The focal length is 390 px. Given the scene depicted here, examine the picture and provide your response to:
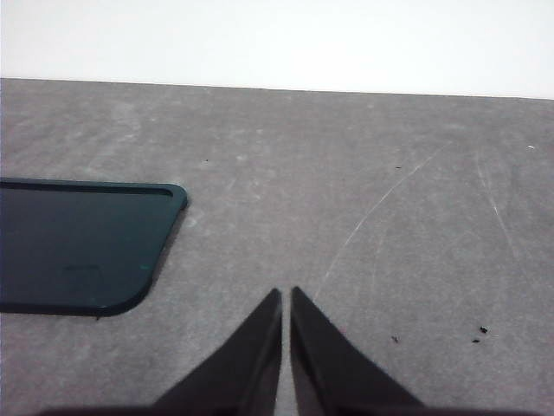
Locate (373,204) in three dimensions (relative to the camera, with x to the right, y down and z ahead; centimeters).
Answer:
(9.0, -0.3, 39.0)

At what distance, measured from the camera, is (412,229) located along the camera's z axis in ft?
1.17

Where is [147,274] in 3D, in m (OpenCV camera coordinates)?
(-0.100, 0.049, 0.287)

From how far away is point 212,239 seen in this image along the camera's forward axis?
333mm

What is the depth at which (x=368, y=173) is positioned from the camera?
44.3 cm

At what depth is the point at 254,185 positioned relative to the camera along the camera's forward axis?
1.355 ft

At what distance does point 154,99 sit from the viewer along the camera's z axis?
629mm

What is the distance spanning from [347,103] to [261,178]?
0.29 metres

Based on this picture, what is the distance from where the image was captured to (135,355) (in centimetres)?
23.7

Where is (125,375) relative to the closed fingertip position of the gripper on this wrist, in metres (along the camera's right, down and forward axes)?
(-0.092, 0.067, 0.102)

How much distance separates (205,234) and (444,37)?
1.771 ft

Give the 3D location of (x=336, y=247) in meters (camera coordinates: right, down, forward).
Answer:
(0.044, 0.034, 0.330)

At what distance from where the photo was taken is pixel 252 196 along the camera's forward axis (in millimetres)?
394

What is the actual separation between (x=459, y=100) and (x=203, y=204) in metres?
0.52

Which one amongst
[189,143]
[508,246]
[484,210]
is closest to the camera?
[508,246]

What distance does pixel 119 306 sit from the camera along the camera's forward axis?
0.26 metres

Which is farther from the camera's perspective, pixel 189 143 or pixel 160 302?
pixel 189 143

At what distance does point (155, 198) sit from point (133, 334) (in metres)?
0.16

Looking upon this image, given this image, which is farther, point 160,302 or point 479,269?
point 479,269

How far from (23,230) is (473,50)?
2.243ft

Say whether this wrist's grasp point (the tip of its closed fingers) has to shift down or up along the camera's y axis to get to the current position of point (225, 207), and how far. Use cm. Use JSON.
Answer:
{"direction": "up", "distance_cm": 2.9}

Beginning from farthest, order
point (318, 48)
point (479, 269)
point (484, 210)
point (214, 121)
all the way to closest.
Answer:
point (318, 48)
point (214, 121)
point (484, 210)
point (479, 269)

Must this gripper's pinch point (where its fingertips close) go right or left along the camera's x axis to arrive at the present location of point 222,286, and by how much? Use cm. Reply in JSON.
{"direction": "left", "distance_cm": 4.7}

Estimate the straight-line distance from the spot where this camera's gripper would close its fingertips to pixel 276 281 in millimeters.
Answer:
173

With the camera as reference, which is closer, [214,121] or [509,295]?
[509,295]

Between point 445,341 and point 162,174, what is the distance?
315 millimetres

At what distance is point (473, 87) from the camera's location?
2.245 ft
